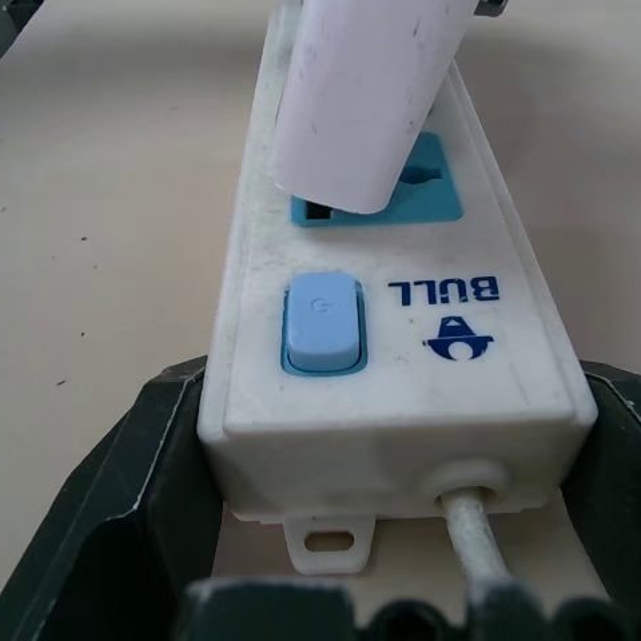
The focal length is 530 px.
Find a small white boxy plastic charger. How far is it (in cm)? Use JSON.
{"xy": [394, 374], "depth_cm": 7.6}
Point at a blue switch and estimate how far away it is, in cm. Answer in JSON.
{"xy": [323, 314], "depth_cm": 7.9}
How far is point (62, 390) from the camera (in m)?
0.12
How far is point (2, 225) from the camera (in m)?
0.16
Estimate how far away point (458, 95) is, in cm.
12.9
